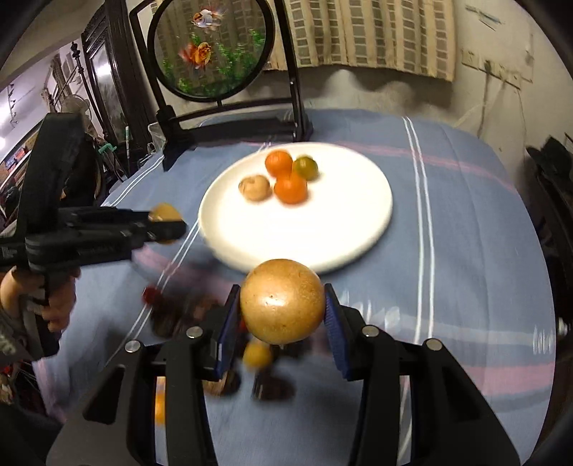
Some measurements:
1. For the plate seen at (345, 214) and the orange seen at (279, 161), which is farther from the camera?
orange
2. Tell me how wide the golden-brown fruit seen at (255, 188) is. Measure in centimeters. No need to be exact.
4
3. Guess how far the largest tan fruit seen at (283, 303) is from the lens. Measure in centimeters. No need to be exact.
10
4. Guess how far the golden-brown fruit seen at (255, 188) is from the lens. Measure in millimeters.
300
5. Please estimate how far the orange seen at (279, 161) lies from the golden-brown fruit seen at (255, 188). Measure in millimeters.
65
